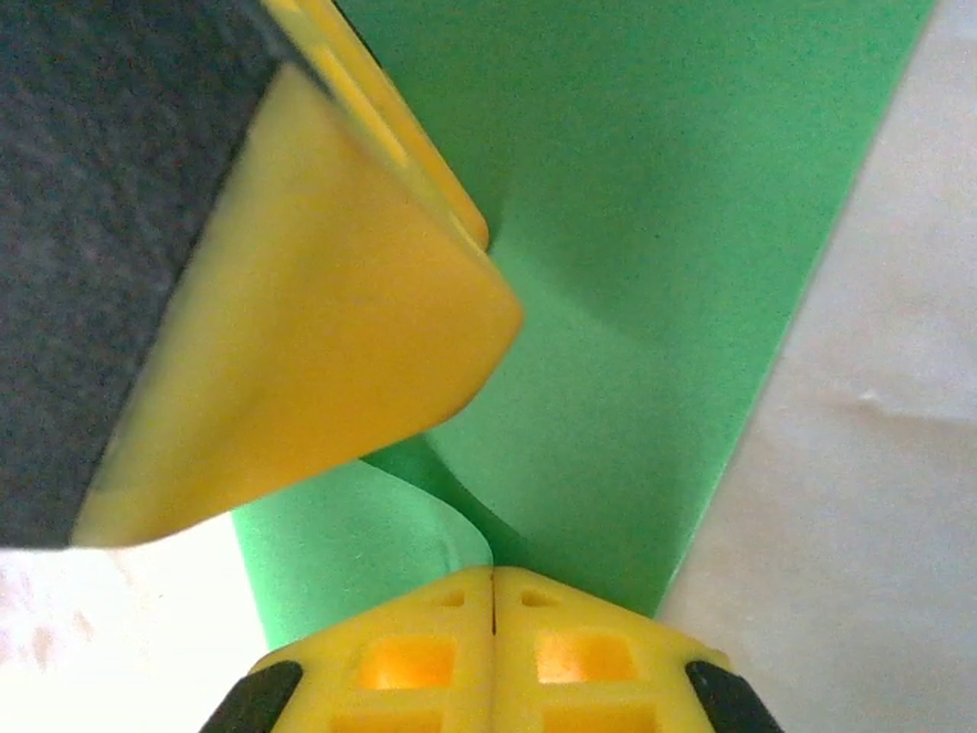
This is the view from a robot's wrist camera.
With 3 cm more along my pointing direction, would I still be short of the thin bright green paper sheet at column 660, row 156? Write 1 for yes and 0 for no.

0

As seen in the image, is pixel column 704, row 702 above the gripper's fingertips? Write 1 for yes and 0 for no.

0

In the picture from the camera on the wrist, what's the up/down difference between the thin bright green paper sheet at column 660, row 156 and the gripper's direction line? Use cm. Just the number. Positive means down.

-6.4

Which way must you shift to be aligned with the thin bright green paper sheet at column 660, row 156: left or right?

right

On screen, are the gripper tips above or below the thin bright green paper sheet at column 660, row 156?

below

